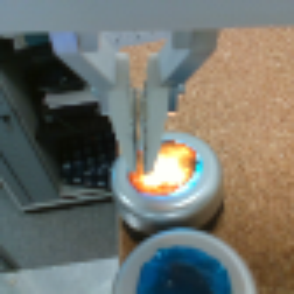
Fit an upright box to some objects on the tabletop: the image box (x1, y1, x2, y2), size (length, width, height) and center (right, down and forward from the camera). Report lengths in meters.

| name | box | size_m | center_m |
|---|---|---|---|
| silver metal burner | [112, 133, 224, 234] | [0.064, 0.058, 0.041] | [0.014, 0.029, 0.227] |

